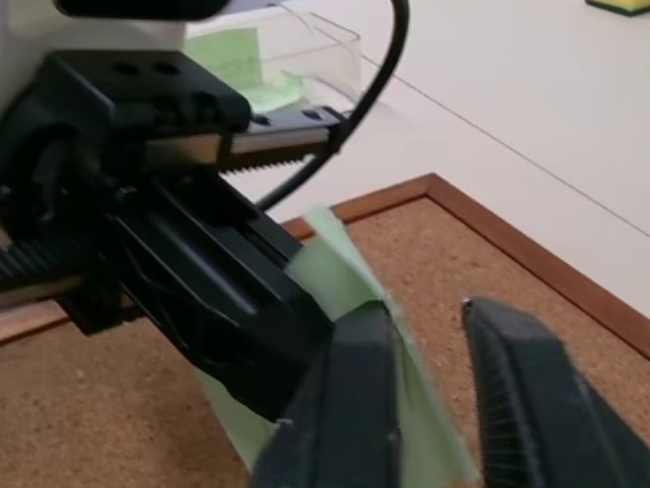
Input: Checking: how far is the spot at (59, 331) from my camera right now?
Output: ~27.9 cm
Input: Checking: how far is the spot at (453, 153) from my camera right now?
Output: ~41.2 cm
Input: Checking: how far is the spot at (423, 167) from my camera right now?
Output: ~40.0 cm
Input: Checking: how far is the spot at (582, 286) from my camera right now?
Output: ~27.6 cm
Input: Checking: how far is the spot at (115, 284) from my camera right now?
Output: ~14.1 cm
